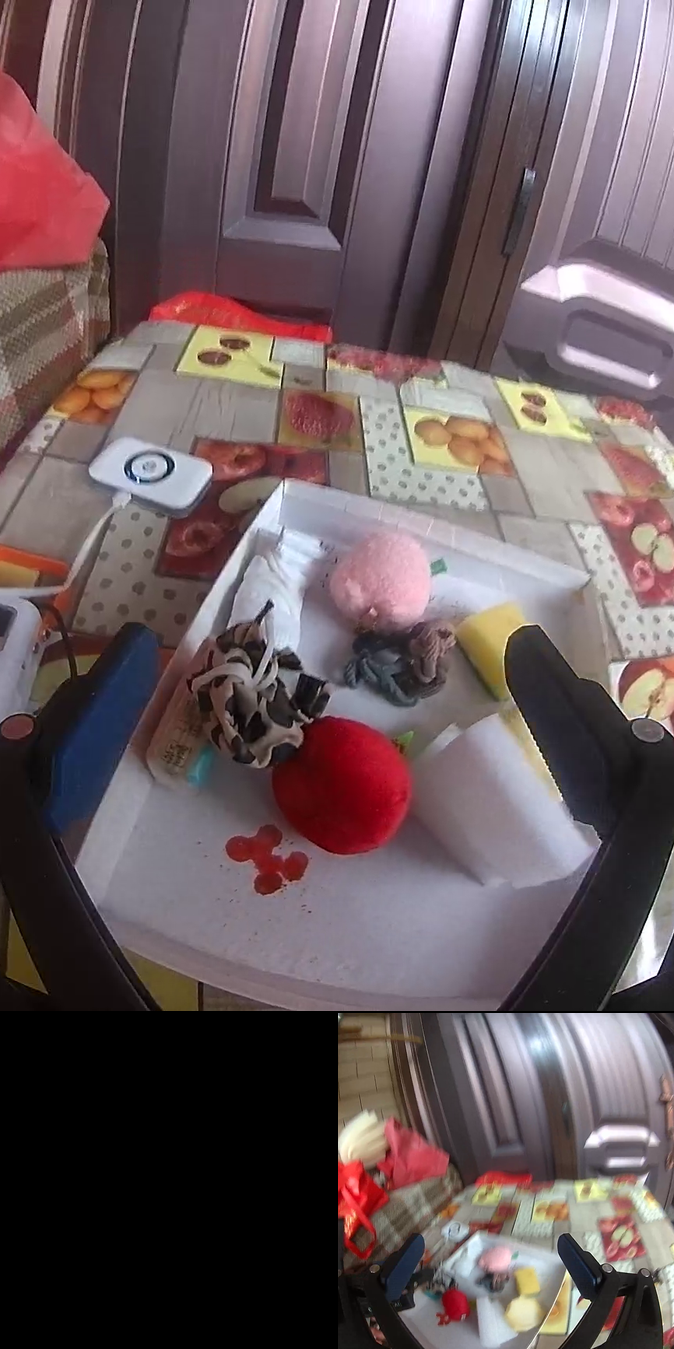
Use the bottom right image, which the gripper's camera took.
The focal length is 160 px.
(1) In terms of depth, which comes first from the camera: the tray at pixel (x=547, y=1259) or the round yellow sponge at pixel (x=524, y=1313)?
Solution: the round yellow sponge
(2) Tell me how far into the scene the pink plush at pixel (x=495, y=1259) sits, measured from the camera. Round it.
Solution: around 32 cm
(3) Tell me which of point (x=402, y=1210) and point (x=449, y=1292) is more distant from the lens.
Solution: point (x=402, y=1210)
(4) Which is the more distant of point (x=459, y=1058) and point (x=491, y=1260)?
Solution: point (x=459, y=1058)
